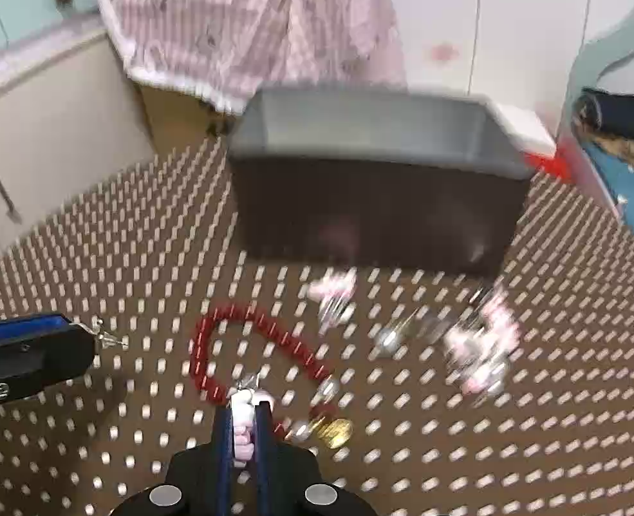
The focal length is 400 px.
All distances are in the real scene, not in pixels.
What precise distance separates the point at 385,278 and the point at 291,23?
0.64 meters

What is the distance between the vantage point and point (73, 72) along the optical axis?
0.67 m

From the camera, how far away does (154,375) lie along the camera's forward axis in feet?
0.53

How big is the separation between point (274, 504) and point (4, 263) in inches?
10.61

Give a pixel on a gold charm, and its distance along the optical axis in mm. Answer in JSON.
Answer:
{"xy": [336, 430], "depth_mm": 146}

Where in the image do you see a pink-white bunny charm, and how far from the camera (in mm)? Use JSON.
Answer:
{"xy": [244, 410], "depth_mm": 114}

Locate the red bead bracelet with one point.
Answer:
[246,346]

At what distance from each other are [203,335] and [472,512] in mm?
140

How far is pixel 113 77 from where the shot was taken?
2.596ft

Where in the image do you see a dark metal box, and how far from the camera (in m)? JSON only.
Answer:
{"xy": [382, 178], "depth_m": 0.173}

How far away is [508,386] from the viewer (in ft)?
0.53

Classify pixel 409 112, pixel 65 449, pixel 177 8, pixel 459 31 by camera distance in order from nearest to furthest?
1. pixel 65 449
2. pixel 409 112
3. pixel 177 8
4. pixel 459 31

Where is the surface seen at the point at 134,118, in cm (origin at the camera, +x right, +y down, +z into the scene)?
(-44.1, -37.3, 90.0)

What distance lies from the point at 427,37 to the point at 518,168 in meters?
1.38

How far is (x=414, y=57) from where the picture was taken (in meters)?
1.32

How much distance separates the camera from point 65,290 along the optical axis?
7.97 inches

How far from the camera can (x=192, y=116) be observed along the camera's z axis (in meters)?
0.90

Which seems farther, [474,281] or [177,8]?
[177,8]

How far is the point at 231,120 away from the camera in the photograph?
0.89 m

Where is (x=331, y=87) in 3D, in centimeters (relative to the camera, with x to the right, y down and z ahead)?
(1.3, -10.7, 23.5)

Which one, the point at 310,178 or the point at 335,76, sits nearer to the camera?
the point at 310,178
